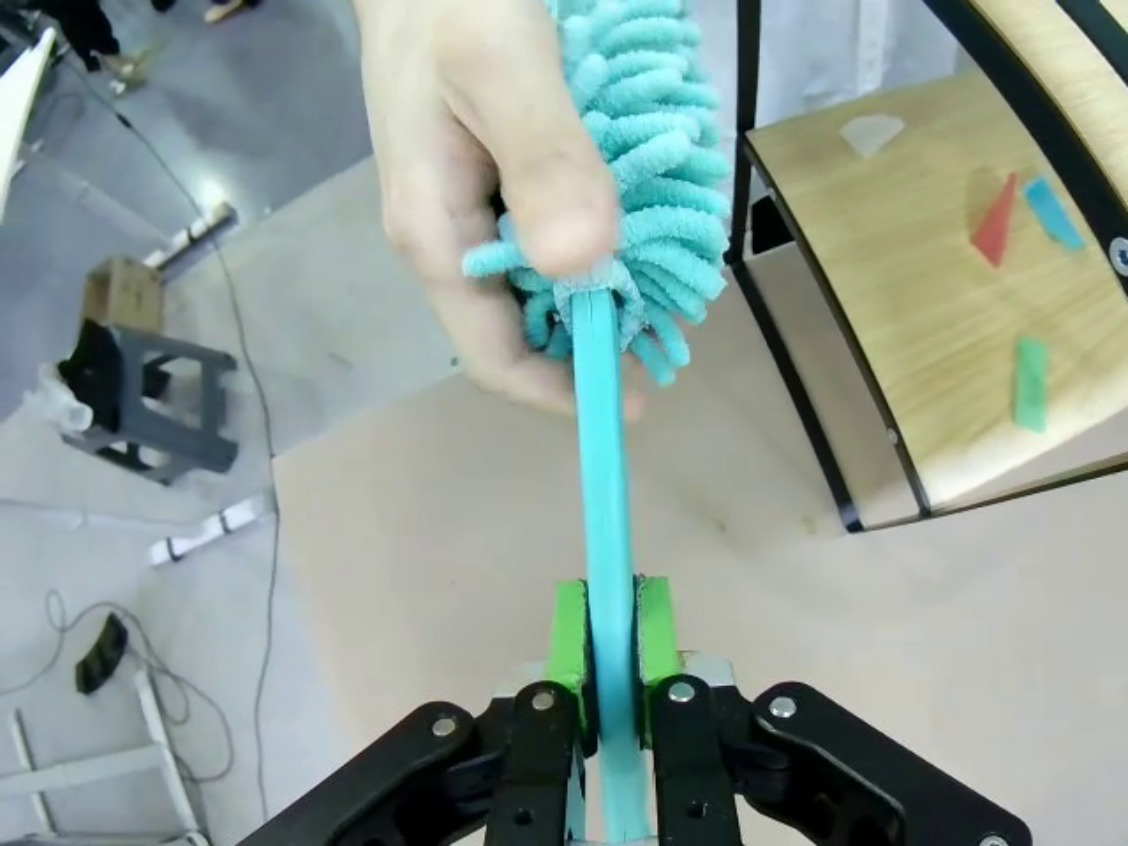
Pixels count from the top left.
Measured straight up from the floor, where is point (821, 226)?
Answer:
Its height is 16.1cm.
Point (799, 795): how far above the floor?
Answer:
Its height is 32.2cm.
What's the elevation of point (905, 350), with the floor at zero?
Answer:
Its height is 16.1cm.
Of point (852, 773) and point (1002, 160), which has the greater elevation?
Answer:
Point (852, 773) is higher.
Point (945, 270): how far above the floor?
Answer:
It's 16.2cm up.
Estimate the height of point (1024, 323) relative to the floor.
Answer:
Its height is 16.2cm.
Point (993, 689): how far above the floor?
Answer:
It's 0.0cm up.
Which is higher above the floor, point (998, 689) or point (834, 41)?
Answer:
Point (834, 41) is higher.
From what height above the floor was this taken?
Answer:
It's 42.7cm up.
